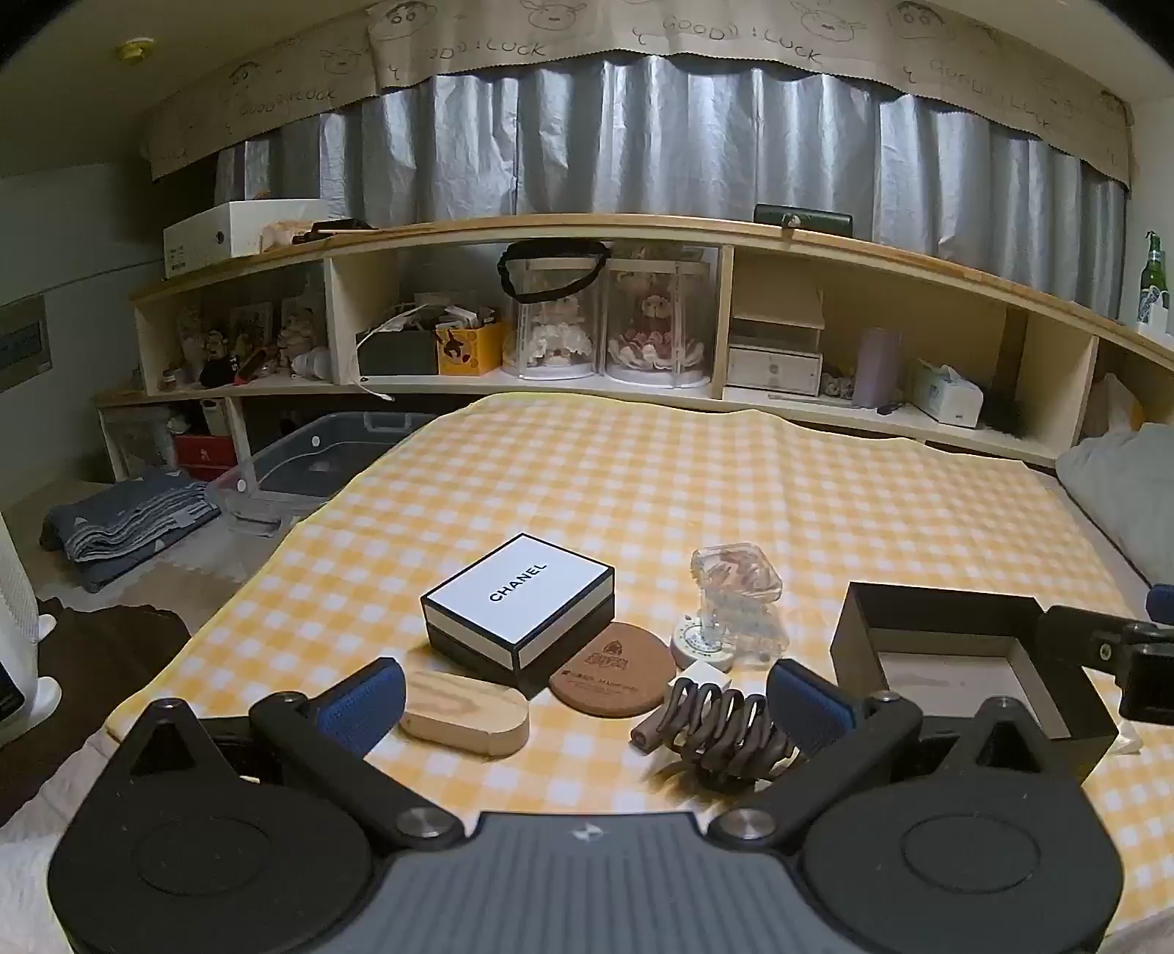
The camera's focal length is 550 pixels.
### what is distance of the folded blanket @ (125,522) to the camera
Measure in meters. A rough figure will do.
About 0.86 m.

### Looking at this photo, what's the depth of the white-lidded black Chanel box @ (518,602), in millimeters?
About 385 mm.

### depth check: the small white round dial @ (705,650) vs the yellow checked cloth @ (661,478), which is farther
The yellow checked cloth.

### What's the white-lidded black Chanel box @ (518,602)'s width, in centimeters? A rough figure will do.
About 13 cm.

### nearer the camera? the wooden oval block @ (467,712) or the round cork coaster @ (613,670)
The wooden oval block.

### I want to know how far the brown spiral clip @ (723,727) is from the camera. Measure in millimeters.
About 310 mm.

